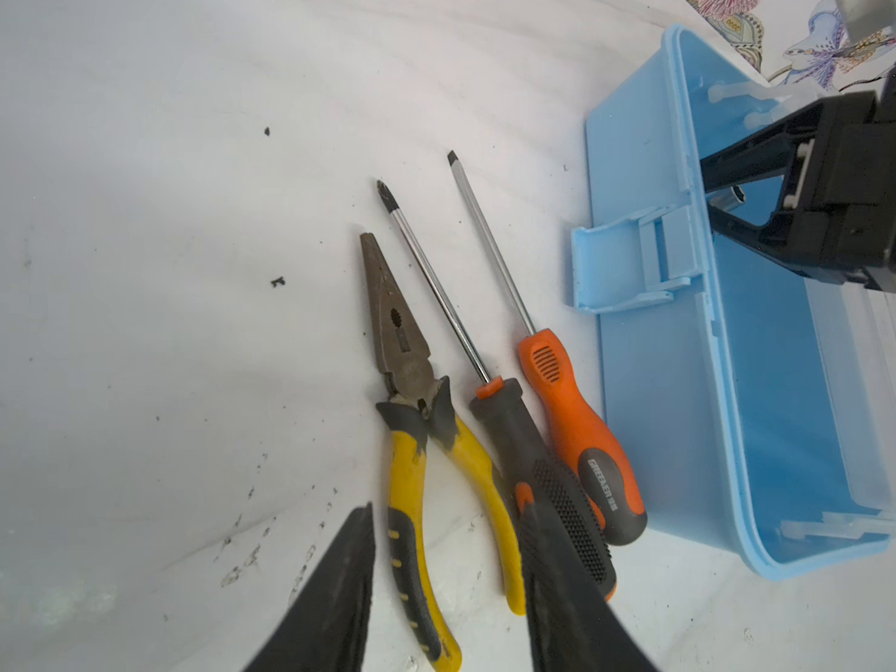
If this photo were mirrored left-to-right, would the orange screwdriver at 573,424 then appear to the left of the yellow-handled pliers at 409,386?
=> yes
To widen the gap between the yellow-handled pliers at 409,386 and the orange screwdriver at 573,424 by nudging only the orange screwdriver at 573,424, which side of the orange screwdriver at 573,424 do you touch, left or right, in the camera's view?
=> left
